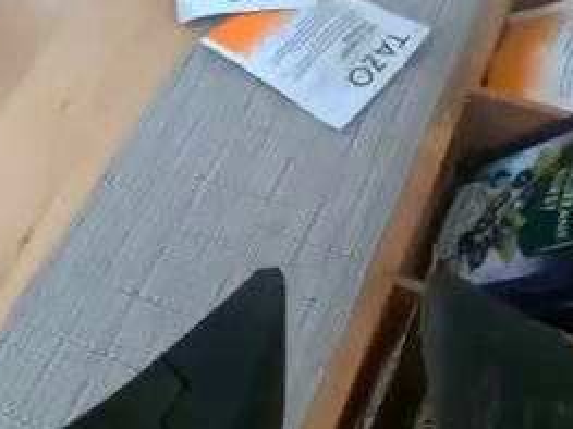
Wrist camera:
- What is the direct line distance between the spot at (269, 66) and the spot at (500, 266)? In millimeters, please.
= 149
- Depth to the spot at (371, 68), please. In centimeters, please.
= 31.1
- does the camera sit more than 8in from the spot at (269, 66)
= Yes.
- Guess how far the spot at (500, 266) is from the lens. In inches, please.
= 8.3
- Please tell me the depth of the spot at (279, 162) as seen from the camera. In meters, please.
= 0.290
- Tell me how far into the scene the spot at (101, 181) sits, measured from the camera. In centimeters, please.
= 29.2
